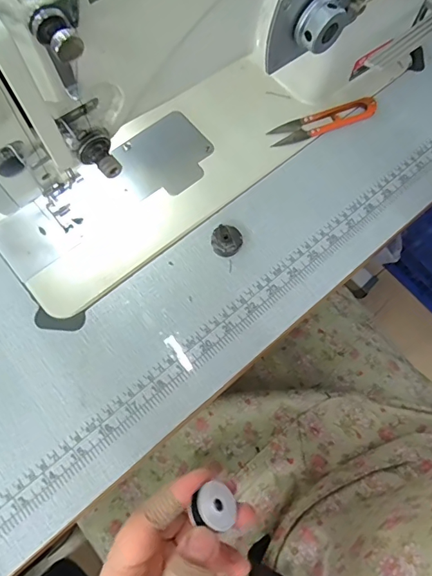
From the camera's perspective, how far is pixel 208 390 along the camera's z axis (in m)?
0.366

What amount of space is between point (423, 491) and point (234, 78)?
414 mm

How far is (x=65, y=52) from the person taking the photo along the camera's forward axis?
0.653ft

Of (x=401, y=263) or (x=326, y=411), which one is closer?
(x=326, y=411)

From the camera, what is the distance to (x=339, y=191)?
0.428m

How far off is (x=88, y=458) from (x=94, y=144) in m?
0.233

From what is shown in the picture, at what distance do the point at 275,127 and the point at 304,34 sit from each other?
0.139 meters

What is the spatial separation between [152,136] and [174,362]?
8.90 inches

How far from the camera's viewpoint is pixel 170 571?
224 millimetres

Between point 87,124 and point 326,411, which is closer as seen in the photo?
point 87,124

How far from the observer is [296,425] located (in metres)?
0.510

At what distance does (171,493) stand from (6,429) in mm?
172

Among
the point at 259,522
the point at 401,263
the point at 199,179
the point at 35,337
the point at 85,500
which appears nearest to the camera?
the point at 85,500

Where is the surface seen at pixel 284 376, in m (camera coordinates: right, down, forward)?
(0.090, 0.114, 0.579)

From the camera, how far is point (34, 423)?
35.6 centimetres

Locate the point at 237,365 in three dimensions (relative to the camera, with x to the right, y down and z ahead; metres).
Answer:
(0.019, 0.064, 0.373)

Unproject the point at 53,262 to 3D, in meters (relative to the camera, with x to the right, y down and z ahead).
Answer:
(-0.143, -0.023, 0.398)

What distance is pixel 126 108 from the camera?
0.287m

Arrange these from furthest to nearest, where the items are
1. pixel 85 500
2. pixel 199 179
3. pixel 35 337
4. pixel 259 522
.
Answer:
pixel 259 522 → pixel 199 179 → pixel 35 337 → pixel 85 500

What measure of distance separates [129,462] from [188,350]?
0.314 feet

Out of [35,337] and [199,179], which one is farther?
[199,179]

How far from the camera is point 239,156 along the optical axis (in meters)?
0.435

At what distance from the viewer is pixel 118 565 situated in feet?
0.811
